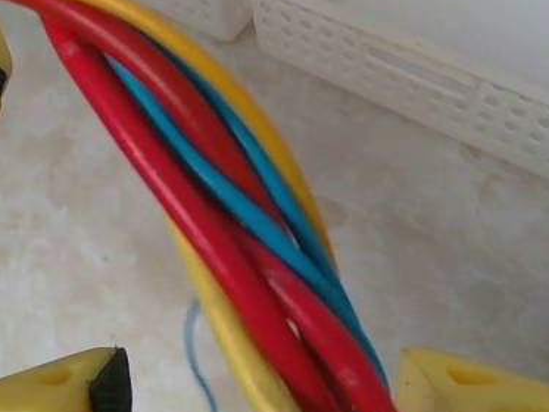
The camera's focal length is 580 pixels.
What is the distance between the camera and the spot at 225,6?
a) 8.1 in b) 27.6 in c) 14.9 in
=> c
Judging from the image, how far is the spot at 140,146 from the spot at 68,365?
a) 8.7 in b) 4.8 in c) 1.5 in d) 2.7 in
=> c
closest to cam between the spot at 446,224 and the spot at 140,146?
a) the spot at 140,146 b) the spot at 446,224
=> a
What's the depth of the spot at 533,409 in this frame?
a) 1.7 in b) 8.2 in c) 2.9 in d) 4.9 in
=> c
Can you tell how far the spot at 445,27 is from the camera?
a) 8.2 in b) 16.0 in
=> b
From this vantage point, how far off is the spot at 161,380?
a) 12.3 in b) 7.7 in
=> a
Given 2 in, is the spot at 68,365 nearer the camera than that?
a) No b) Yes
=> a
